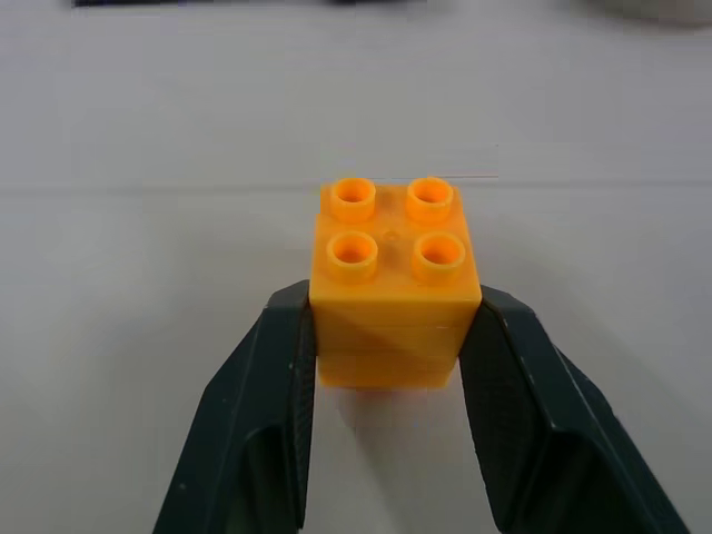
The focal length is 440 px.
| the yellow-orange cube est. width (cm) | 3.1 |
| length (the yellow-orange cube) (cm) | 4.5 |
